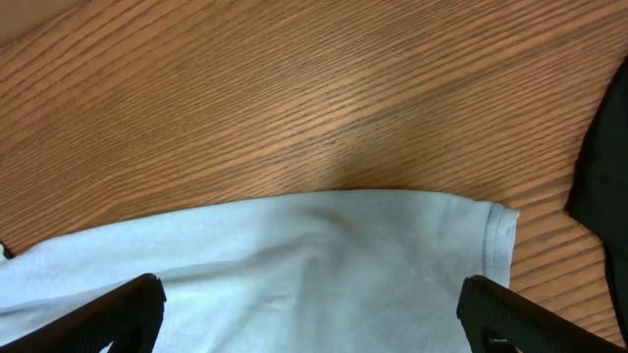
> Can you estimate how far the point at column 625, row 120 is from the point at column 186, row 115, in inches?
11.3
> Can you estimate how far the point at column 79, row 176 is from the point at column 421, row 227, in inches?
10.3
> Can you estimate how far the point at column 104, row 170 is from the point at column 331, row 122, in inches?
7.1
> Need the farther of the point at column 104, row 170 and the point at column 625, row 120 from the camera.
point at column 104, row 170
> Which object, the point at column 79, row 176 or the point at column 421, row 227, has more distance to the camera?
point at column 79, row 176
> What's the distance from my viewpoint to the point at column 535, row 283, in inches?
8.2
> Please verify whether the lens is less than 4 inches from the point at column 331, row 122. (yes/no)
No.
> In this photo, does the point at column 186, row 115 lie less than 6 inches from the point the shot was taken from? (yes/no)
No.
